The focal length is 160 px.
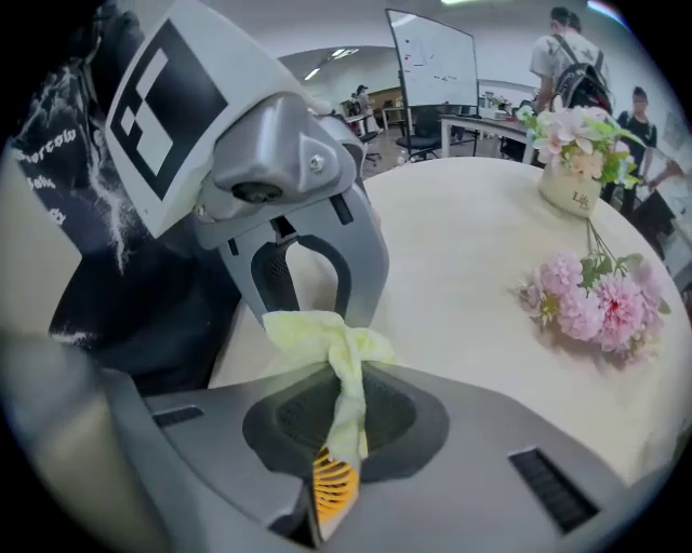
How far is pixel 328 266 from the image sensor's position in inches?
8.19

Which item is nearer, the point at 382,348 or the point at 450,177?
the point at 382,348

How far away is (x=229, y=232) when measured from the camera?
0.099 m

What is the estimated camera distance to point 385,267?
3.94 inches

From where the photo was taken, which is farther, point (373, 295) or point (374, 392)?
point (373, 295)

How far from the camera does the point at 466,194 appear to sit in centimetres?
22.5

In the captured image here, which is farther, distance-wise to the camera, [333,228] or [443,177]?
[443,177]

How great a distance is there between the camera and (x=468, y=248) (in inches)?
6.45

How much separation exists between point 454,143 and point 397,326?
250.6cm

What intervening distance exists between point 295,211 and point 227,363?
20.2cm

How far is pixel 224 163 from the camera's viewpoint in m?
0.046

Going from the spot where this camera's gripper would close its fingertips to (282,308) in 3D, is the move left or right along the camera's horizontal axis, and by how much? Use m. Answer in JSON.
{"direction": "left", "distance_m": 0.049}

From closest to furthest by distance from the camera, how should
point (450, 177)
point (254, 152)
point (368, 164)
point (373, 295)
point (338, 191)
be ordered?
point (254, 152)
point (338, 191)
point (373, 295)
point (450, 177)
point (368, 164)

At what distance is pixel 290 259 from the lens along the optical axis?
24.0 centimetres

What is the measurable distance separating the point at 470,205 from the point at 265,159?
279 millimetres

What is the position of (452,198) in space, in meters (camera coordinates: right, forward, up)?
(0.170, 0.227, 0.136)

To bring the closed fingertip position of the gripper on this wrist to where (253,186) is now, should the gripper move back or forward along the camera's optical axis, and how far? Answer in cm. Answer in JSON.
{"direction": "back", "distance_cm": 5.1}

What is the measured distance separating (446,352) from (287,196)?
0.499 ft

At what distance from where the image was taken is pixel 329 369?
0.251 feet

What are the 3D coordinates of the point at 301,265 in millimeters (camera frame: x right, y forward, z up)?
(-68, 224, 21)

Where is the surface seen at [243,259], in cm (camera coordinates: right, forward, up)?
(-7.8, 10.8, 1.5)

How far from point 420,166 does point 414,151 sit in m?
1.561

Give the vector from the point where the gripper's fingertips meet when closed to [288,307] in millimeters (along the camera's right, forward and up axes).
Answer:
(-46, 28, 30)

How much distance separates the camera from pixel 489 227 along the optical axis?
0.173 m

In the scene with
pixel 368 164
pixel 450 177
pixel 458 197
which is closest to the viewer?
pixel 458 197

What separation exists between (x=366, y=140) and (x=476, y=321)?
302.4cm

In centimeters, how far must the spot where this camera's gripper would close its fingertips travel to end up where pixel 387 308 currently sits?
6.7
